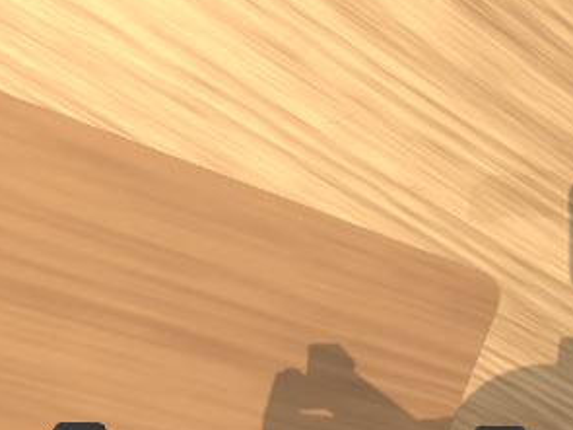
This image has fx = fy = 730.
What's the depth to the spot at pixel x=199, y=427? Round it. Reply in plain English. It's about 28 cm away.
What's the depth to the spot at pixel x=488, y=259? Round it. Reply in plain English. It's about 29 cm away.
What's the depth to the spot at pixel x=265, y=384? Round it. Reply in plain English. It's about 28 cm away.
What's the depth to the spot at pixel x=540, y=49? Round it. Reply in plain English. It's about 28 cm away.
